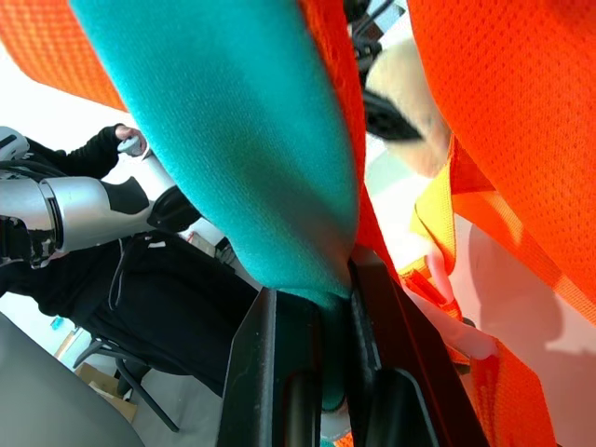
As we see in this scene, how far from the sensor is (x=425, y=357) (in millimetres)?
60

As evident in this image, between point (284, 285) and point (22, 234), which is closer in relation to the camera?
point (284, 285)

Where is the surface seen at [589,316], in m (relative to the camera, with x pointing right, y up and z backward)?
(0.131, -0.041, -0.161)

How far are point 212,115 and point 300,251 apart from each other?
1.05 inches

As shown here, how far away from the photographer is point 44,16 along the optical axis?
0.209ft

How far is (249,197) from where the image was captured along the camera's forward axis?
0.060 m

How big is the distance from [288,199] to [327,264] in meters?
0.014

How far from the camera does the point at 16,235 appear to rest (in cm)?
26.8

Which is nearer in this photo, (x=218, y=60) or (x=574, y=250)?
(x=218, y=60)

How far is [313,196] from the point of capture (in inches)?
2.56

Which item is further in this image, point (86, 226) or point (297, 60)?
point (86, 226)

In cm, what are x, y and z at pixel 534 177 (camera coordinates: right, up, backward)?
(6.9, 1.3, -10.4)

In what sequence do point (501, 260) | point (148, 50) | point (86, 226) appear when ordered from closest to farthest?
point (148, 50), point (501, 260), point (86, 226)

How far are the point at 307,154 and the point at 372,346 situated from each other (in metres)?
0.033

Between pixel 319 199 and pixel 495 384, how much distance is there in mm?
97

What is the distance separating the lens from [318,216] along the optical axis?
6.6cm

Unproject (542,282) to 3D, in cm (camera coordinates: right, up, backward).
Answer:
(12.8, -3.1, -18.7)

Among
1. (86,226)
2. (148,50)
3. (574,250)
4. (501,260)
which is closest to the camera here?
(148,50)

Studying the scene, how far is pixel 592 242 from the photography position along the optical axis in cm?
10.1

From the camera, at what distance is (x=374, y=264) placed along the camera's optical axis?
0.073 m

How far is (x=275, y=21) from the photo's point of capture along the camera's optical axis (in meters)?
0.056
